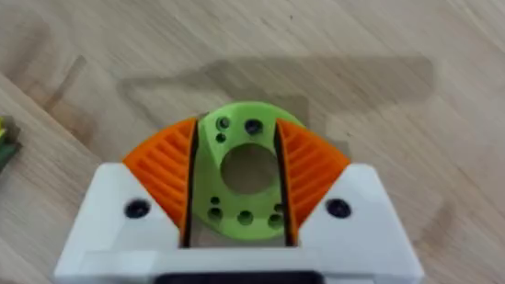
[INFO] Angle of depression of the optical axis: 82 deg
